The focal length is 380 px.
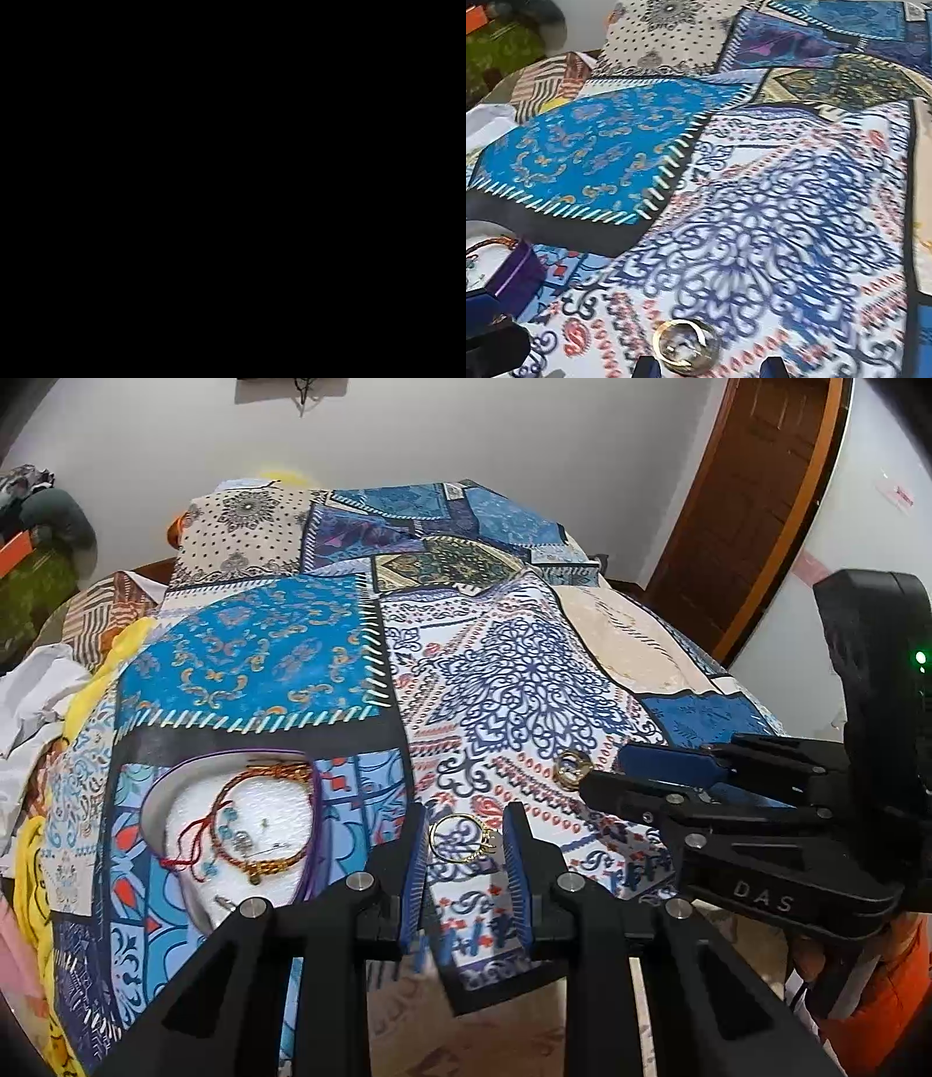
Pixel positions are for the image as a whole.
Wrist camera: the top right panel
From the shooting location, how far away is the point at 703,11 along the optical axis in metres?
0.59

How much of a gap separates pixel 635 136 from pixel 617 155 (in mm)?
25

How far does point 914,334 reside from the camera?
119 mm

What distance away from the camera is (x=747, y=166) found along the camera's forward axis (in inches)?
9.54

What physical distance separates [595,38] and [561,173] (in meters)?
1.56

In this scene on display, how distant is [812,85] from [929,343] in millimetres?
334

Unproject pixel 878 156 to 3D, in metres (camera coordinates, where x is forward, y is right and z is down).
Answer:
(0.203, 0.103, -0.024)

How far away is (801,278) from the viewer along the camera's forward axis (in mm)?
148

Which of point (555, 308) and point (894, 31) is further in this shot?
point (894, 31)

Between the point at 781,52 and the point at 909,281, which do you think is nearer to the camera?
the point at 909,281

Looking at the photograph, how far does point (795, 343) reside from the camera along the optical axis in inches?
4.95

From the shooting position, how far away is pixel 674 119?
340 mm

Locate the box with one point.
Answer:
(498, 263)

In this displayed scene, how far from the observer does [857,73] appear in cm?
40.3

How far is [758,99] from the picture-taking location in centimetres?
39.8

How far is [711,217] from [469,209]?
0.766 feet

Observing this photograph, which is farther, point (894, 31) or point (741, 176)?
point (894, 31)

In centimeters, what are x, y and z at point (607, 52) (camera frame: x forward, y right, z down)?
(62.7, -15.9, -24.8)
